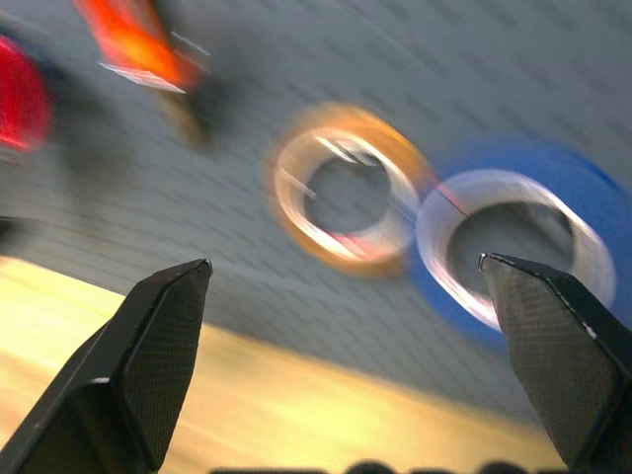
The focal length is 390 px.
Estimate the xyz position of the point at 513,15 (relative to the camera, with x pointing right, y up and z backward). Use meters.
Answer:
(0.089, 0.098, -0.170)

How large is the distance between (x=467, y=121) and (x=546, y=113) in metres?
0.035

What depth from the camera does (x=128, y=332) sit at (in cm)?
6.7

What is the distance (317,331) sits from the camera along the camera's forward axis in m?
0.336

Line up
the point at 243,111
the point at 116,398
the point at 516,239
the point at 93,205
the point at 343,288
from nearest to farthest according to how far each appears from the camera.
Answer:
the point at 116,398
the point at 516,239
the point at 243,111
the point at 343,288
the point at 93,205

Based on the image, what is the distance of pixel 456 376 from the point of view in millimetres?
307

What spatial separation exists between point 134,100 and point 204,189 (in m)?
0.077

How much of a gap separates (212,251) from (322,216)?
0.373 feet

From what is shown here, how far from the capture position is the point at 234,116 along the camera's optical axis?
0.249 metres

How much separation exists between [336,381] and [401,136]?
0.230 meters

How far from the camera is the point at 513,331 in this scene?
92 mm

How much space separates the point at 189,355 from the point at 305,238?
7.27 inches

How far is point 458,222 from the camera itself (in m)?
0.215

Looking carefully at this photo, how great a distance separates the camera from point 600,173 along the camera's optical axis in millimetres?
185

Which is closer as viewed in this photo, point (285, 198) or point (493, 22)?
point (493, 22)

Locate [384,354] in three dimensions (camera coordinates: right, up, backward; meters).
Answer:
(0.061, -0.097, -0.322)

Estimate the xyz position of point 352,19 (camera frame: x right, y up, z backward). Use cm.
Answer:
(2.1, 11.0, -19.5)

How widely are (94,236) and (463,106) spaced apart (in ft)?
1.156

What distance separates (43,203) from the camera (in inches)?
15.33

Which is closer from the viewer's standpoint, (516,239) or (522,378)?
(522,378)

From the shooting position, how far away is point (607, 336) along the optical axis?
66 millimetres

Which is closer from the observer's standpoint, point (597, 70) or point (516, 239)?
point (597, 70)

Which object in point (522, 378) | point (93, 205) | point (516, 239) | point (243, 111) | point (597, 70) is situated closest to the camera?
point (522, 378)
